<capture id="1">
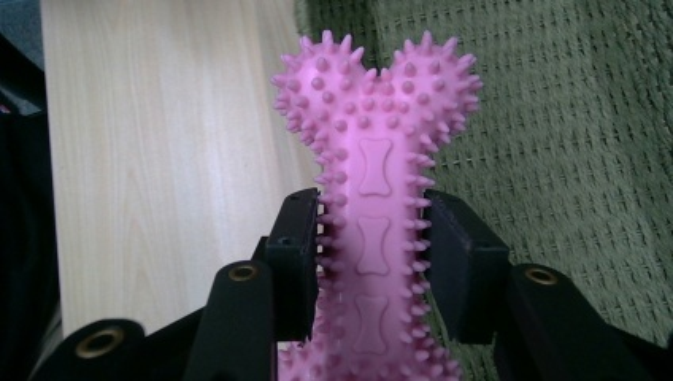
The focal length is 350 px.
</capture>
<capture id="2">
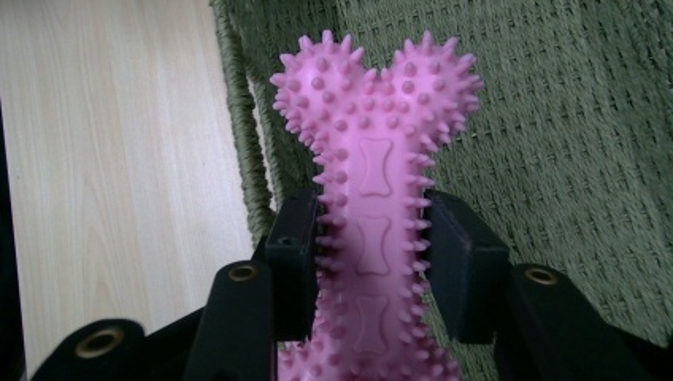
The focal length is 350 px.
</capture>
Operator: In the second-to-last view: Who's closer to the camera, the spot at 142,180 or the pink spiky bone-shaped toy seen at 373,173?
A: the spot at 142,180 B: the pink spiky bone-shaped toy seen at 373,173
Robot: B
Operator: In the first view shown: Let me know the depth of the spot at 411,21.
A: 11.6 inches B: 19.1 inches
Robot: A
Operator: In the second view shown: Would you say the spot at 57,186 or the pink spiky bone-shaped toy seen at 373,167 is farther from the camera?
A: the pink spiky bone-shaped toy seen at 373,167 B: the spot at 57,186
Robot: B
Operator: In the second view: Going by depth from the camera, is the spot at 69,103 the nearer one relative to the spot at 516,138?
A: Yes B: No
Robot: B
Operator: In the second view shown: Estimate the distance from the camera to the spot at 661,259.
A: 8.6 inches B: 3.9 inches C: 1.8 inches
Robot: A
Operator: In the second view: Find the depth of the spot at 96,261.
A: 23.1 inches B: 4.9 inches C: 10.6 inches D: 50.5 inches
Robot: C
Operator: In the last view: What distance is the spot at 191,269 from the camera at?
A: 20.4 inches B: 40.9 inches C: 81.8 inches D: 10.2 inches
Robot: D
